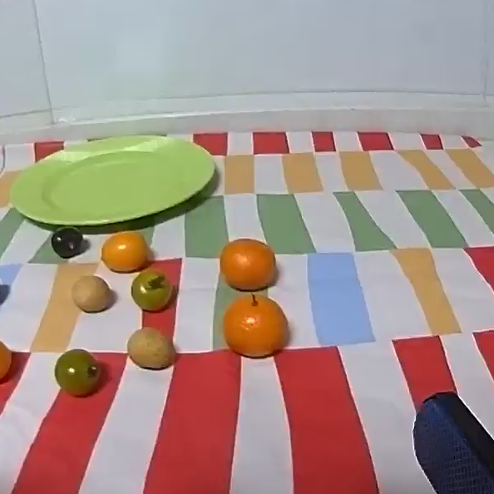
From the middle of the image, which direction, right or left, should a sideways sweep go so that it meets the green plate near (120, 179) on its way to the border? left
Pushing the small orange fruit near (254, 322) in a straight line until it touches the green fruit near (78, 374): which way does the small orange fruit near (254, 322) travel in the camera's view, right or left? left
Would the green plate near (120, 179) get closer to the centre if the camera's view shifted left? yes
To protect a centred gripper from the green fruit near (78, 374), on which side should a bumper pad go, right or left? left
